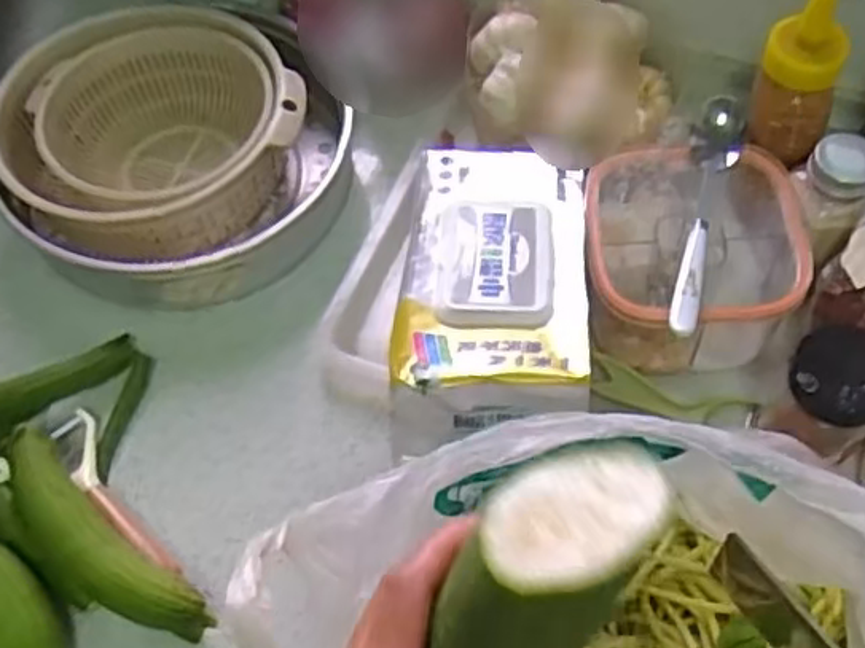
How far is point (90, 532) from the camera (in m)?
0.536
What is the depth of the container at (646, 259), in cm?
64.6
